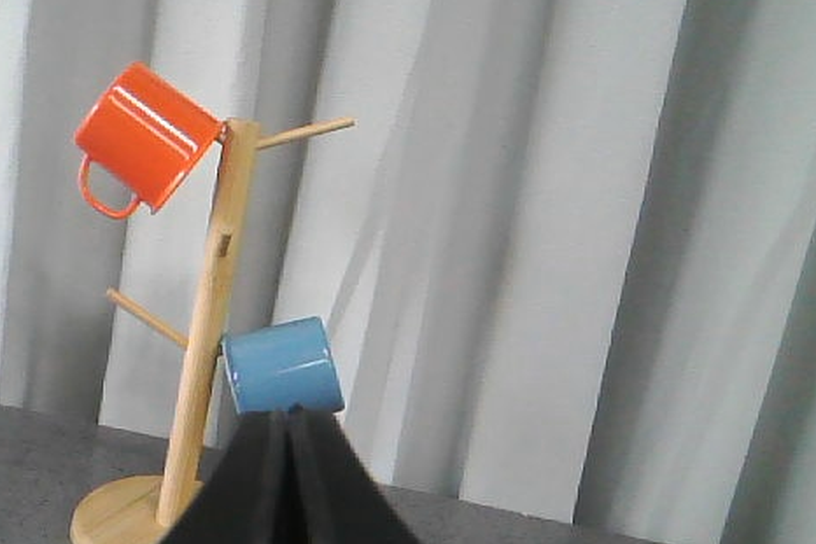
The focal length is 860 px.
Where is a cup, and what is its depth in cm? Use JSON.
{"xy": [146, 132], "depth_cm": 51.8}
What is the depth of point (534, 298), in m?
0.684
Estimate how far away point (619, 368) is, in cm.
71.3
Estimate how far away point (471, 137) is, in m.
0.678
